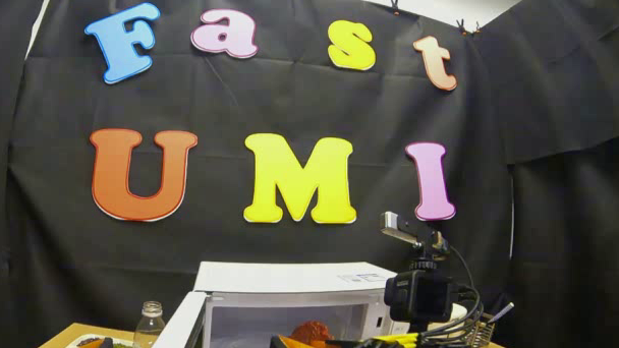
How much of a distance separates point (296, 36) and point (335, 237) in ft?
2.481

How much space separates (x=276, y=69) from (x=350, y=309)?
81.6cm

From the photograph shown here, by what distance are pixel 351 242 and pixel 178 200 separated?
0.505m

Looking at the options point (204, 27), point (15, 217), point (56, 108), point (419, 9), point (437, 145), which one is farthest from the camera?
point (419, 9)

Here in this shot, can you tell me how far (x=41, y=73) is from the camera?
0.690 m

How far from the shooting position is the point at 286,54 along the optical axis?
3.344 feet

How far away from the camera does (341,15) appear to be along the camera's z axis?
44.55 inches

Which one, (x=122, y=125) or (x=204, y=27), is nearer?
(x=122, y=125)

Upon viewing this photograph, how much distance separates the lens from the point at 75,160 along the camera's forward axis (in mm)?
699

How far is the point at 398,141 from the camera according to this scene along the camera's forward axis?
1049 millimetres

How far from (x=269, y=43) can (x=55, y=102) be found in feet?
2.330

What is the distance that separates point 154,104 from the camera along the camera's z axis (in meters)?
0.833

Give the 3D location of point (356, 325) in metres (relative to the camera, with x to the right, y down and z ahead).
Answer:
(0.091, 0.260, 0.461)

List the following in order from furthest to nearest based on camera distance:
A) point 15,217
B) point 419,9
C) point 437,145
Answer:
point 419,9 > point 437,145 > point 15,217

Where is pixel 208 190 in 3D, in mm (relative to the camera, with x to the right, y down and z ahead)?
(-267, 50, 830)

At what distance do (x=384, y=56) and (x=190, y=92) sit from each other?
28.44 inches

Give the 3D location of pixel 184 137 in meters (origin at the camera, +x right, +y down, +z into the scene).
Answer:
(-0.337, -0.118, 0.844)

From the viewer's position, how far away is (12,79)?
23.17 inches

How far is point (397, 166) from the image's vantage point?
101.9 cm

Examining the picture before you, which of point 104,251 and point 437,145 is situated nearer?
point 104,251

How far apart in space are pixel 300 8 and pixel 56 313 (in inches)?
54.94

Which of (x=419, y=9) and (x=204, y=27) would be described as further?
(x=419, y=9)

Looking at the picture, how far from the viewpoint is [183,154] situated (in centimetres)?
83.1
